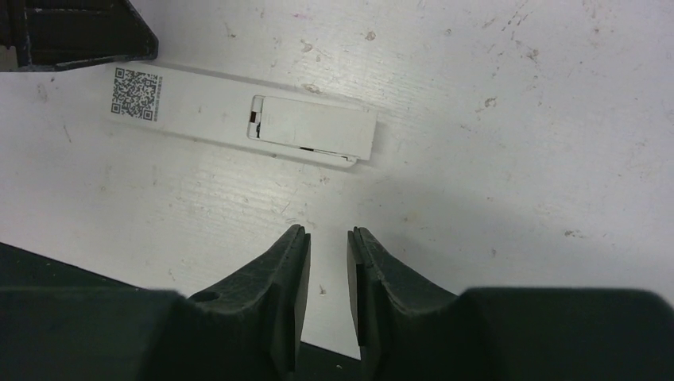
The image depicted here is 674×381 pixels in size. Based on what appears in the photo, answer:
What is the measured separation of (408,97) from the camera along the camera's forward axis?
199 millimetres

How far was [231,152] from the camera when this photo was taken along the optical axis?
0.698ft

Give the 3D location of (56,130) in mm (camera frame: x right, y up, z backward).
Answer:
(-181, 39, -222)

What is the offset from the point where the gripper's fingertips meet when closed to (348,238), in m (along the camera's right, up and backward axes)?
(0.011, -0.010, -0.051)

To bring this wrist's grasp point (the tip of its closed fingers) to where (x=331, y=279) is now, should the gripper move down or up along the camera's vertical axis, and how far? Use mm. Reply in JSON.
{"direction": "down", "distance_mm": 38}

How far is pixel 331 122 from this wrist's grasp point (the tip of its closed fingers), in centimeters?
6.8

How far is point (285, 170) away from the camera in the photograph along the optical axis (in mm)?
211

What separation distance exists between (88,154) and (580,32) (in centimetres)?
30.3

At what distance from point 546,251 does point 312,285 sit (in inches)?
5.60

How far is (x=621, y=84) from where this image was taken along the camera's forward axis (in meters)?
0.19

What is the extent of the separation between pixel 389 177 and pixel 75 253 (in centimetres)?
21.7

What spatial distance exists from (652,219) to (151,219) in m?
0.30

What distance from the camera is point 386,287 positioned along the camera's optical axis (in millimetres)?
81

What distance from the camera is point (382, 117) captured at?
0.661ft

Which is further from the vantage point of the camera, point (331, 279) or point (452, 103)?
point (331, 279)

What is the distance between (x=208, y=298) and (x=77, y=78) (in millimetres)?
219

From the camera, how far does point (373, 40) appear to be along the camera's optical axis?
0.645 ft

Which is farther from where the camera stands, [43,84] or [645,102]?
[43,84]

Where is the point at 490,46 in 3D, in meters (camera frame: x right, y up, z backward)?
(0.087, 0.080, -0.191)

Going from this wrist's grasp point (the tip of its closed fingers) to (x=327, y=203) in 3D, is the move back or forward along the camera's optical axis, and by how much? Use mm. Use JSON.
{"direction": "forward", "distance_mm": 62}

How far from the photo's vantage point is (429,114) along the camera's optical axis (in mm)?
199

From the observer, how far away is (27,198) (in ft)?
0.76

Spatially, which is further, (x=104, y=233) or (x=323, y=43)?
(x=104, y=233)

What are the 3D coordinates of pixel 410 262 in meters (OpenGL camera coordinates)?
(0.047, -0.044, -0.211)

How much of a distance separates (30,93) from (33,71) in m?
0.10
